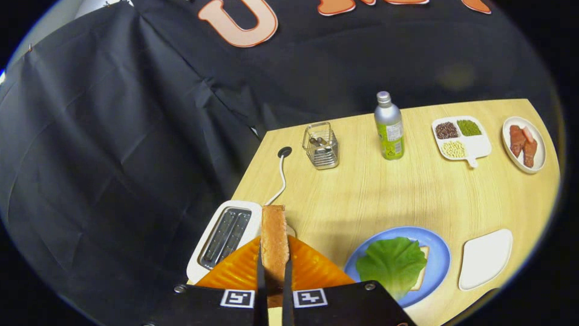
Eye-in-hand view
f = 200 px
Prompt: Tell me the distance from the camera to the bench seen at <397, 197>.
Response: 39.4 centimeters

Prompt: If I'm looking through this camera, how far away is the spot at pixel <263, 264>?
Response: 10.2 centimeters

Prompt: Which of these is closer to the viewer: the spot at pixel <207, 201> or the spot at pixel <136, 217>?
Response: The spot at pixel <136, 217>

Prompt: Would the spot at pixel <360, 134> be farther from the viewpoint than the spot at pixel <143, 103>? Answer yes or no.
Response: No

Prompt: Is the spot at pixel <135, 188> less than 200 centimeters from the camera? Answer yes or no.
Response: Yes

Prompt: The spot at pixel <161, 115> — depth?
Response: 76.5 centimeters

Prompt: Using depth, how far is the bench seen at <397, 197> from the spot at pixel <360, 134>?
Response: 27.1 centimeters

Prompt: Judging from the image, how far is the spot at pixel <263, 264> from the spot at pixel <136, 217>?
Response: 85.2 centimeters

